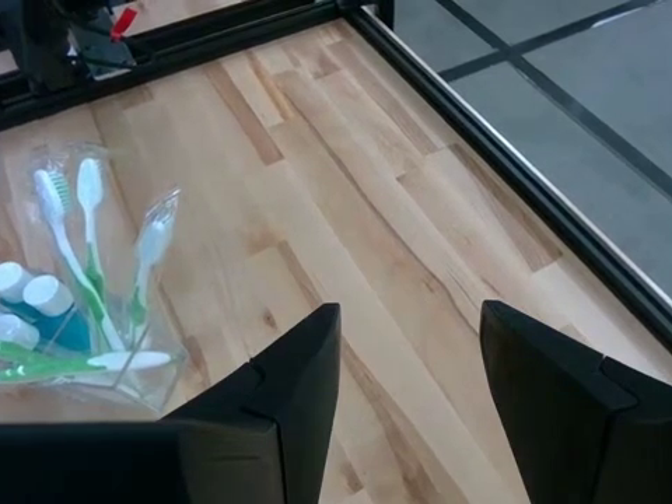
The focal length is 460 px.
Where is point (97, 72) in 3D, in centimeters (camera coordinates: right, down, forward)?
(-27.5, -20.8, 54.9)

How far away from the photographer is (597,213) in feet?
4.72

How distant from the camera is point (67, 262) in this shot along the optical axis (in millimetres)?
308

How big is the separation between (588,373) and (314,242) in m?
0.38

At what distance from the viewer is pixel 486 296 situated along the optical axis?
1.309 ft

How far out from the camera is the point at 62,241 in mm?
299

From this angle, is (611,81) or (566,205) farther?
(611,81)

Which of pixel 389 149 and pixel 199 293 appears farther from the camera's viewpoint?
pixel 389 149

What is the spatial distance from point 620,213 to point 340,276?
139.2 cm

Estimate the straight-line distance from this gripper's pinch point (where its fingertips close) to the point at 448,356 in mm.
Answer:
284

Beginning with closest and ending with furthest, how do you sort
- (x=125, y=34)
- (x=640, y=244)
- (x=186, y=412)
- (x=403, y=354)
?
(x=186, y=412), (x=403, y=354), (x=125, y=34), (x=640, y=244)

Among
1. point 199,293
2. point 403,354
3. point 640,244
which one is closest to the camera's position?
point 403,354

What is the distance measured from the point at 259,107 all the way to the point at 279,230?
0.18 metres

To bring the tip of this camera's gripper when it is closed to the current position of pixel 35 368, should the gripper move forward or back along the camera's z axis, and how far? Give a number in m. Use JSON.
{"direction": "forward", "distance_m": 0.187}

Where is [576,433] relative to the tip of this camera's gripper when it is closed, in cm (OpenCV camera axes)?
(1.8, 1.1, -3.9)

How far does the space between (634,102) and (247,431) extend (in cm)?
213.8

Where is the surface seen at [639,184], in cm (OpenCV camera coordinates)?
(105.4, -23.7, 149.6)

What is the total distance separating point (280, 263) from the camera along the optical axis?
43.0cm

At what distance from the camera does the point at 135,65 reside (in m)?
0.56

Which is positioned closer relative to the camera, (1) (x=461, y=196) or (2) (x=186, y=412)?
(2) (x=186, y=412)

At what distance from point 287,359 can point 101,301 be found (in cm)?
29.7

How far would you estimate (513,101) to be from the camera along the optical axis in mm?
1736

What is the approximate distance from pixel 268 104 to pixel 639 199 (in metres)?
1.44

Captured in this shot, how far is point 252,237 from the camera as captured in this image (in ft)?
1.47

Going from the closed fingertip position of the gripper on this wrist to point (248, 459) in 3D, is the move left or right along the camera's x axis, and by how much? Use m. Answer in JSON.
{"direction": "left", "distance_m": 0.029}

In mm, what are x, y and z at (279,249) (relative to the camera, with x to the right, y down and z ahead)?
(-52, -2, 439)

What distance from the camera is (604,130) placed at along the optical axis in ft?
5.36
